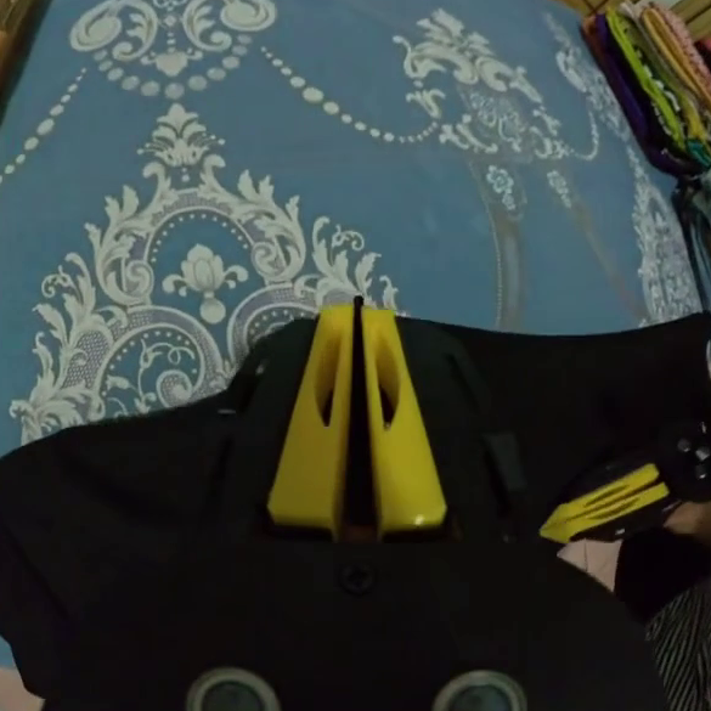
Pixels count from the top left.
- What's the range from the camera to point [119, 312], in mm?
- 232mm
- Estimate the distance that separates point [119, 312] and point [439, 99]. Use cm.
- 41.7cm
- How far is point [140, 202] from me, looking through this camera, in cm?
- 23.6cm
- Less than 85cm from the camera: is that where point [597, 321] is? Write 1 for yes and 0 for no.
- 1
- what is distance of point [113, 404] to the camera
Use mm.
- 229mm
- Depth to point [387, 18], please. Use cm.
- 31.6cm
